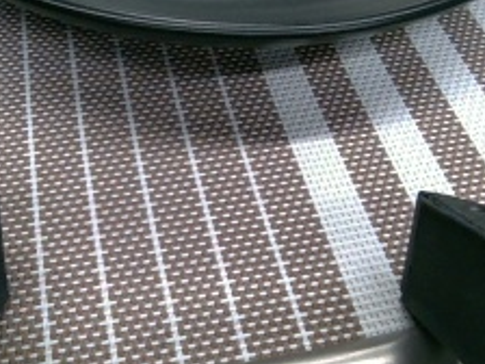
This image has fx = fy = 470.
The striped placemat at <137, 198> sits 10.7 cm from the camera.
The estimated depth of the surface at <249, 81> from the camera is 12.9 cm.
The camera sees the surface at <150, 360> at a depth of 9.1 cm.
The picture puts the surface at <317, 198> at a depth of 11.4 cm.
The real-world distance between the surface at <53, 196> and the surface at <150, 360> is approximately 4.3 cm.
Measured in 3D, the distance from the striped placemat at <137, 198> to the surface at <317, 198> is 4.2 cm.
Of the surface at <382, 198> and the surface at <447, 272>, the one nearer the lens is the surface at <447, 272>.
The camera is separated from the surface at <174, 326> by 9.5 cm.
